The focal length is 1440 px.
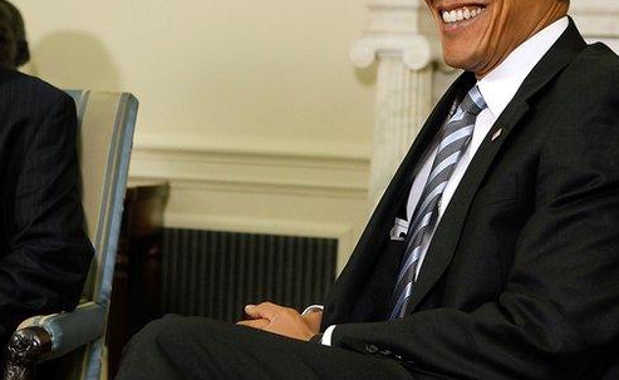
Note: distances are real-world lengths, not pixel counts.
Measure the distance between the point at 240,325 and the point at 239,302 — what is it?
7.50 ft

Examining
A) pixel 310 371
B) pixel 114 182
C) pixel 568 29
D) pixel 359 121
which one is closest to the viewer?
pixel 310 371

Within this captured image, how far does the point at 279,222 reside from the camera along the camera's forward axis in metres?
4.24

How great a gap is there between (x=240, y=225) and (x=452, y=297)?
2.23 metres

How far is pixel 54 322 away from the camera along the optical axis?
2.42 metres

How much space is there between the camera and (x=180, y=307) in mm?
4325

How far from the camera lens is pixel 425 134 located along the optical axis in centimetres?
244

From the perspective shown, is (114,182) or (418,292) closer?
(418,292)

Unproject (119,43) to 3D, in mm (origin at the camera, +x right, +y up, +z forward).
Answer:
(-571, 443, 4327)

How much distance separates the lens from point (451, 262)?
6.88 feet

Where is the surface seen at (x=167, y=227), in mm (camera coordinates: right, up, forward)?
(-426, -113, 4307)

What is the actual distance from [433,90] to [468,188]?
167 centimetres

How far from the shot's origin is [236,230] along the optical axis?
14.0ft

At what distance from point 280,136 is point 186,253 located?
45 centimetres

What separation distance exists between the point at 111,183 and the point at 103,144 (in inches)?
3.3

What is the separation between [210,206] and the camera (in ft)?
14.1

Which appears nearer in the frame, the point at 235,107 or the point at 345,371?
the point at 345,371

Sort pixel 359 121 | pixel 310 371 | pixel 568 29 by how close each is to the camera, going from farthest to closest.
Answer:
pixel 359 121 > pixel 568 29 > pixel 310 371

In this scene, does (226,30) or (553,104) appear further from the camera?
(226,30)

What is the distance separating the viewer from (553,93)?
2.16 meters

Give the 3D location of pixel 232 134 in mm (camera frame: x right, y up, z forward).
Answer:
(-228, 164, 4284)

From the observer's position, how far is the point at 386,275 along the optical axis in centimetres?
234

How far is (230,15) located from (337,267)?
805mm
